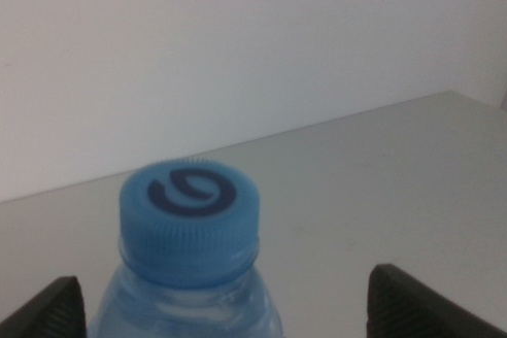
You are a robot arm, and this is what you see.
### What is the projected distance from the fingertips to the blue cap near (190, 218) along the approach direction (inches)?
9 in.

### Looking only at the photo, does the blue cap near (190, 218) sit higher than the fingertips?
Yes.

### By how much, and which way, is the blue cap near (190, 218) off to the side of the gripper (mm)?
Left: 22 mm.

